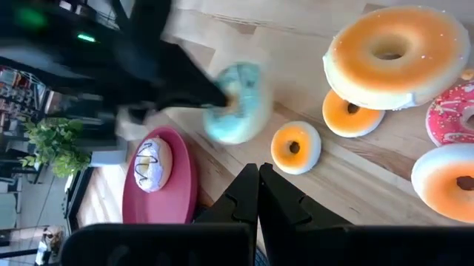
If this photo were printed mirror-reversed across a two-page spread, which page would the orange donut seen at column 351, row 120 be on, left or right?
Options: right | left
left
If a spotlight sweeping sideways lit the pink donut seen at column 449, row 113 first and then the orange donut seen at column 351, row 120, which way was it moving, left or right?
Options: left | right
left
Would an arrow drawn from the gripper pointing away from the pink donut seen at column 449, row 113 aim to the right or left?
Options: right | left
left
